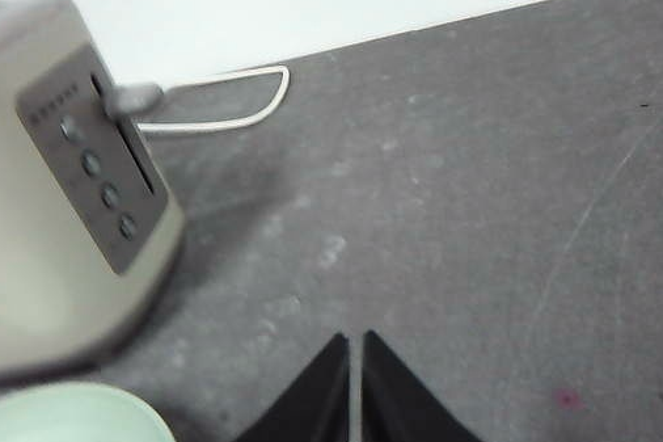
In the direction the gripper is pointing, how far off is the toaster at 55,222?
About 0.172 m.

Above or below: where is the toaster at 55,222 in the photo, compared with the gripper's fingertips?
Above.

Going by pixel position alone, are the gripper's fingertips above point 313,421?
Yes.

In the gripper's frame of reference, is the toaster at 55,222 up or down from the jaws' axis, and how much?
0.043 m down.

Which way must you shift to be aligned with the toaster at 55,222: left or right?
Left.

